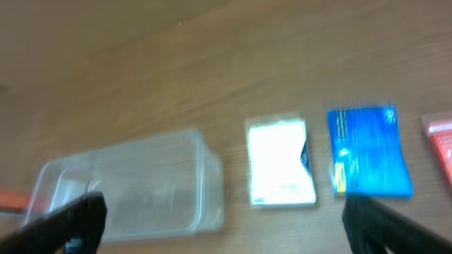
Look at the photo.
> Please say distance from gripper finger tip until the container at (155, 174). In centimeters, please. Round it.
38 cm
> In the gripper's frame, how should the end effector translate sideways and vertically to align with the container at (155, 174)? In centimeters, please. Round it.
left 12 cm, then down 22 cm
